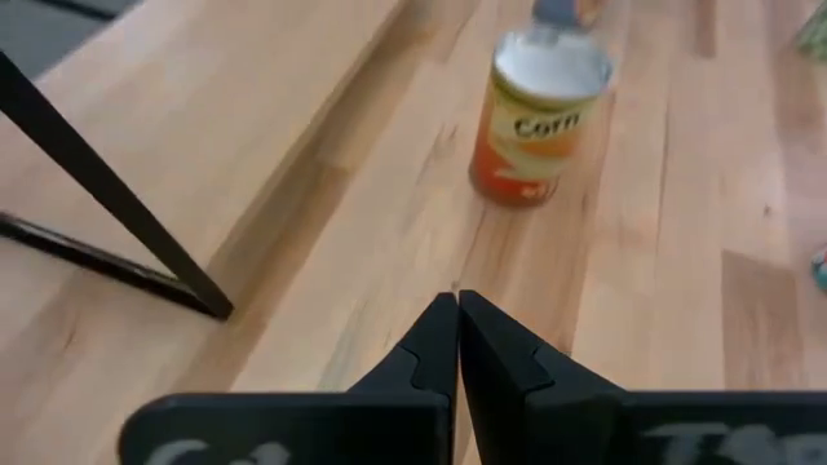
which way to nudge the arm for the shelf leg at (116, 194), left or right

left

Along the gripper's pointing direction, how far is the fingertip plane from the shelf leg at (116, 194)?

5.2 centimetres

